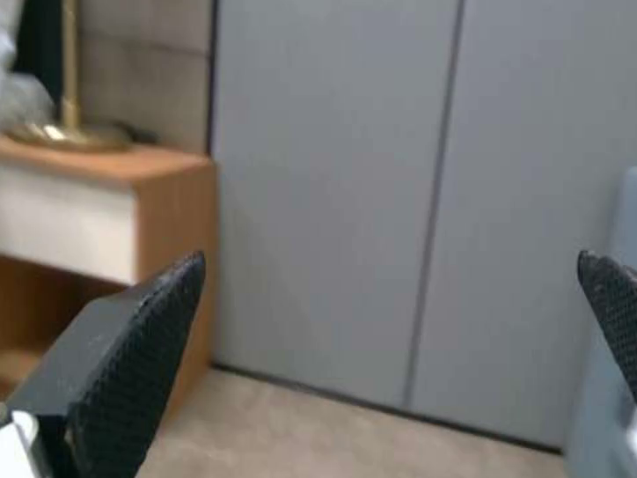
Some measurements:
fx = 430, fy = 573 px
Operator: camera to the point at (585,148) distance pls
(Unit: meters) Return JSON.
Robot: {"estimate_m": 0.884}
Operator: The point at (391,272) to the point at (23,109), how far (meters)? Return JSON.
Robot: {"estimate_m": 0.879}
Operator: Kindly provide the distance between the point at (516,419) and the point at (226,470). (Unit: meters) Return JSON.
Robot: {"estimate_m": 0.716}
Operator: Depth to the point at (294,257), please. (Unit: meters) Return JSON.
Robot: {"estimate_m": 1.128}
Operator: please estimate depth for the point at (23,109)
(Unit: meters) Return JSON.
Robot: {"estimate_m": 0.996}
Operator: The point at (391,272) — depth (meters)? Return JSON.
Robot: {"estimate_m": 1.066}
